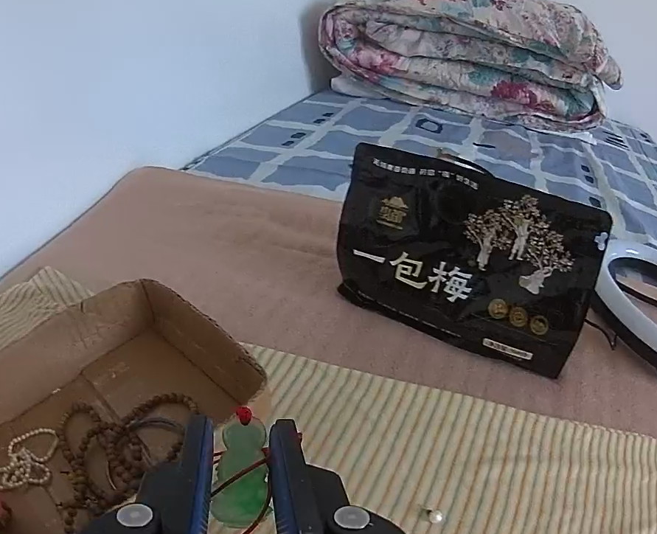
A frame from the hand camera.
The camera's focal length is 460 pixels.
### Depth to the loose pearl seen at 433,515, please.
It's roughly 26.4cm from the lens.

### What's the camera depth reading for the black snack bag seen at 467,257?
Around 38.0cm.

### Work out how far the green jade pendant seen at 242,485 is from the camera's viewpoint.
Approximately 11.0cm.

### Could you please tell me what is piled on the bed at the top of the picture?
A folded floral quilt

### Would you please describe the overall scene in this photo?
A gripper is working above a bed covered with several fabrics, holding a green gourd-shaped pendant between its jaws. To the left is an open cardboard box with bead strands inside, and a black bag with Chinese writing stands farther back. A folded floral quilt rests at the far end of the bed, near a pale wall.

